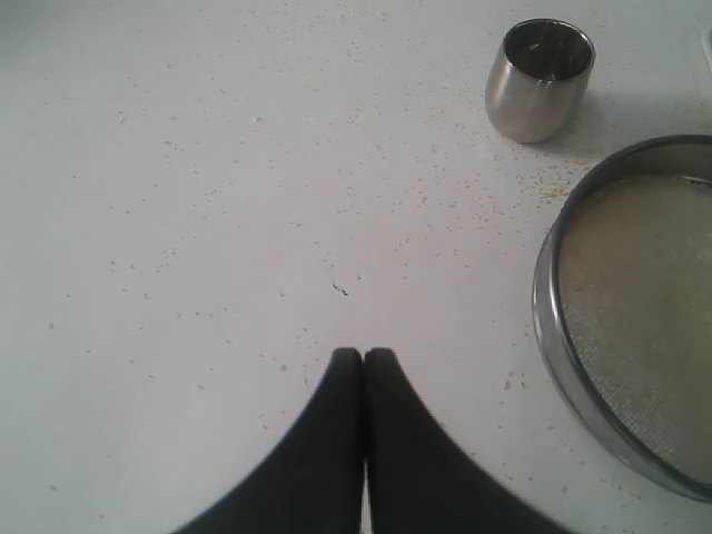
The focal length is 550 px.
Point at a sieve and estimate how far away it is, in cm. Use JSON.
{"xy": [621, 295], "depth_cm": 38.3}
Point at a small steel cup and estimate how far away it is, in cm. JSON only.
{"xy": [550, 69], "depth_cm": 44.6}
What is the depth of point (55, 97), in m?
0.51
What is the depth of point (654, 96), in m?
0.48
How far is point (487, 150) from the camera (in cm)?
45.7
